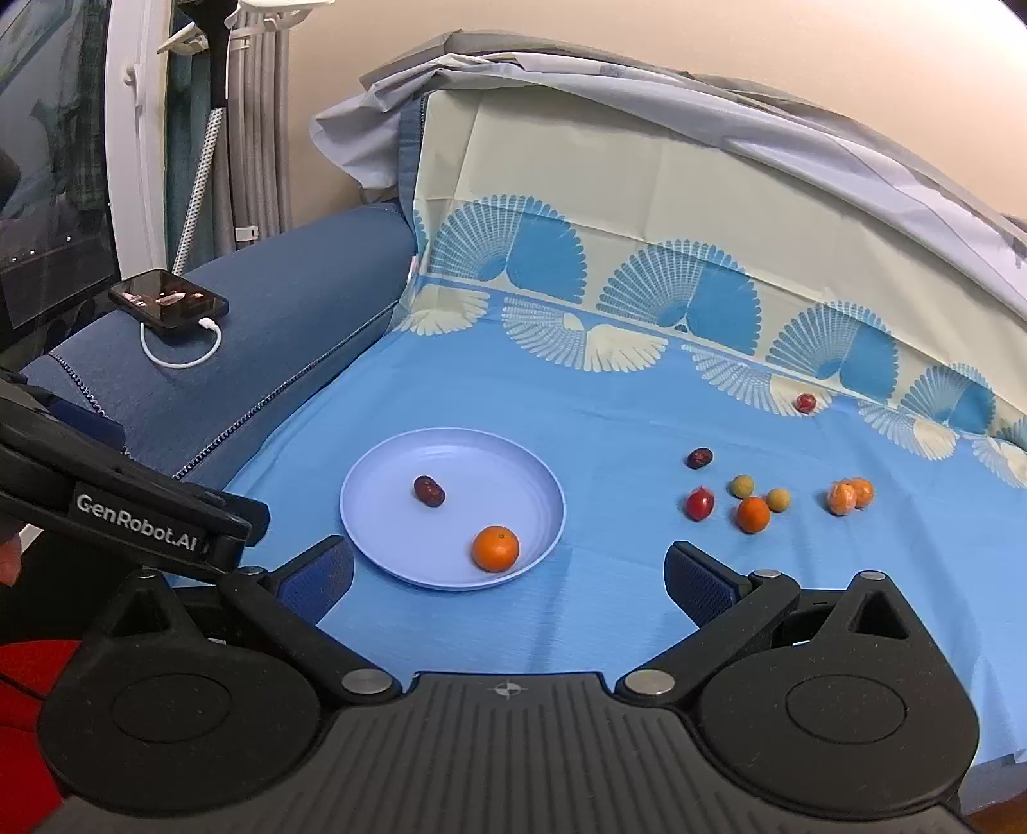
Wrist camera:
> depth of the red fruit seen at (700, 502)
approx. 17.4 in
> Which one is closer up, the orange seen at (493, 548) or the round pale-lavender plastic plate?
the orange
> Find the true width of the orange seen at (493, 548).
approx. 1.5 in
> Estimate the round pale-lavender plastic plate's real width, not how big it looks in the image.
approx. 7.7 in
